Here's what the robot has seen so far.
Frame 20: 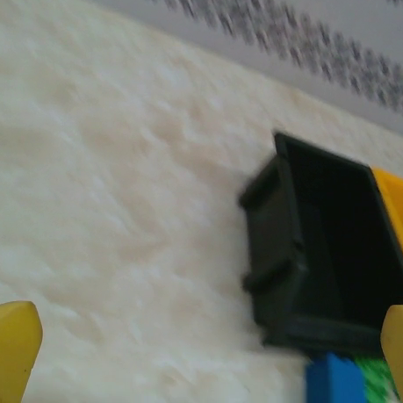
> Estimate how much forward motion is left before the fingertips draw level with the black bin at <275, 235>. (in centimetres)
17.1
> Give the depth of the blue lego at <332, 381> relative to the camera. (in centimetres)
25.2
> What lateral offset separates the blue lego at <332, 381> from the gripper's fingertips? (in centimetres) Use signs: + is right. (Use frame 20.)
+9.0
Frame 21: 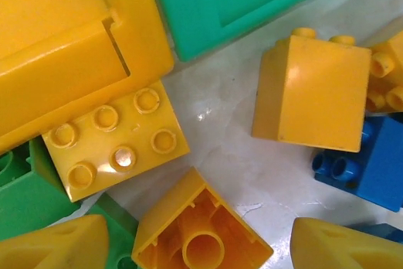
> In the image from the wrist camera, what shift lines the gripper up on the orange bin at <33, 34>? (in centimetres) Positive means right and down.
[-6.8, -5.0]
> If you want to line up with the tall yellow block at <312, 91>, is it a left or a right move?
right
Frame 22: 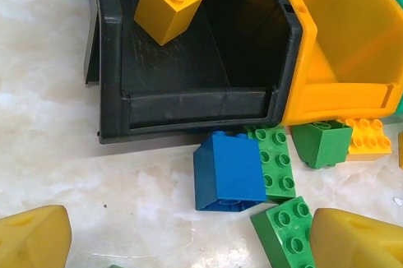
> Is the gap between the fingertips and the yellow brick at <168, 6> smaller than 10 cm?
no
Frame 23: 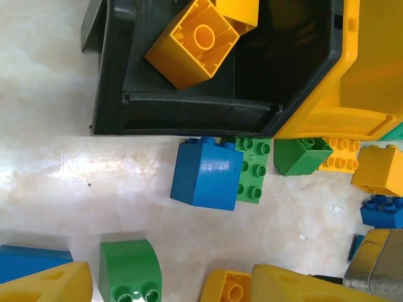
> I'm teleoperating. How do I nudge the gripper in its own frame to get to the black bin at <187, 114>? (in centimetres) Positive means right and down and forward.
[+0.9, -3.3, +8.6]
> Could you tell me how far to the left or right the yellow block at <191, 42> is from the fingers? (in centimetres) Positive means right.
+1.0
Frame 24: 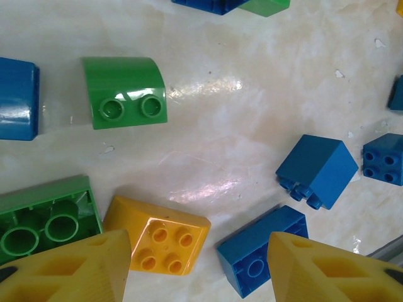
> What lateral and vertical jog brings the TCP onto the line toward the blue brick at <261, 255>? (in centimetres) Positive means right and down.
[+4.2, +6.2]
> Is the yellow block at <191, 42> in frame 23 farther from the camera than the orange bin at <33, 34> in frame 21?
yes
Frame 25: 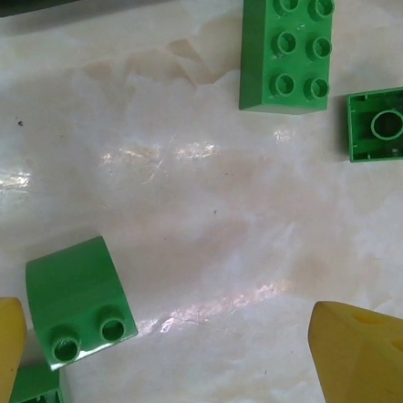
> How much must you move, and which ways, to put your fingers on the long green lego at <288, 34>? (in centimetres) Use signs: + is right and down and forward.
[+4.7, -6.5, +8.1]
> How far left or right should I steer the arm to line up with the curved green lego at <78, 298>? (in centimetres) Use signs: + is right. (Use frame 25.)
-2.9
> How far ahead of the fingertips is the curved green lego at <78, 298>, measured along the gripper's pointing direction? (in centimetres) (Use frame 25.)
2.0
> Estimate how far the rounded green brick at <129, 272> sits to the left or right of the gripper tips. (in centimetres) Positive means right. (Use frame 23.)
-2.3
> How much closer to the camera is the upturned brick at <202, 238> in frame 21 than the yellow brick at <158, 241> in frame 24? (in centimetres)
2.6
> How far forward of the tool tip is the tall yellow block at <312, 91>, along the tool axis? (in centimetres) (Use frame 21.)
3.3
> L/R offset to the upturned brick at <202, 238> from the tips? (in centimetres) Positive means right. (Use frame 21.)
+0.1
